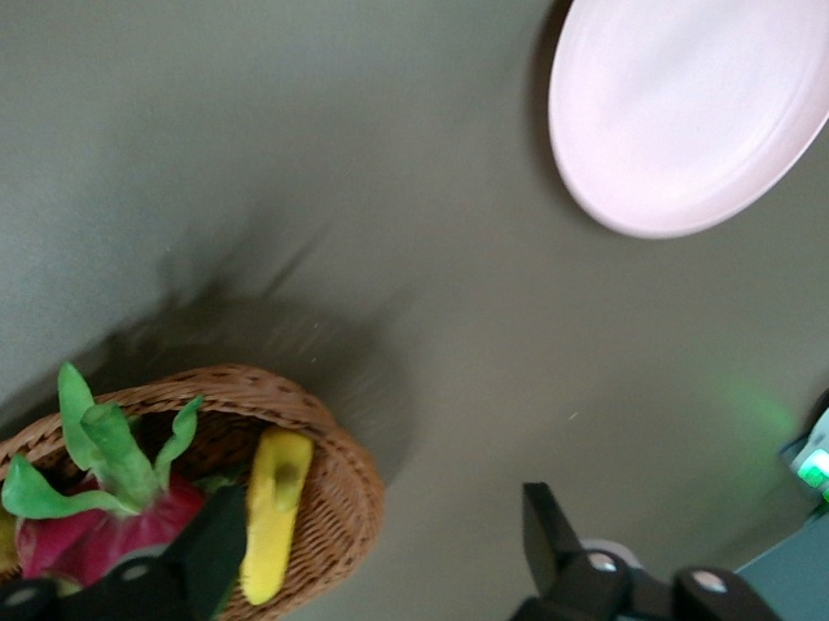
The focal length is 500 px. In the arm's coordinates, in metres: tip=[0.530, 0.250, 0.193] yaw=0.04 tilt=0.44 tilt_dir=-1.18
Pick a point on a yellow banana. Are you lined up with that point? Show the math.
Yellow banana: pixel (283, 456)
Going straight down, the gripper lands at: (349, 256)
Offset right in the image ≈ -0.052 m
Offset up in the image ≈ -0.095 m
Image right, in the arm's axes = (cos(yaw), sin(yaw)) = (cos(0.04), sin(0.04)) = (0.999, 0.040)
Image up, in the arm's axes = (-sin(yaw), cos(yaw)) = (-0.040, 0.999)
Move = offset right × image right + offset up × image up = -0.052 × (0.999, 0.040) + (-0.095) × (-0.040, 0.999) = (-0.048, -0.097) m
New position = tip + move = (0.530, 0.250) + (-0.048, -0.097) = (0.482, 0.153) m
Length of the move = √((-0.048)² + (-0.097)²) = 0.108 m
Lined up (within 0.02 m)? 0.108 ≥ 0.02, so no
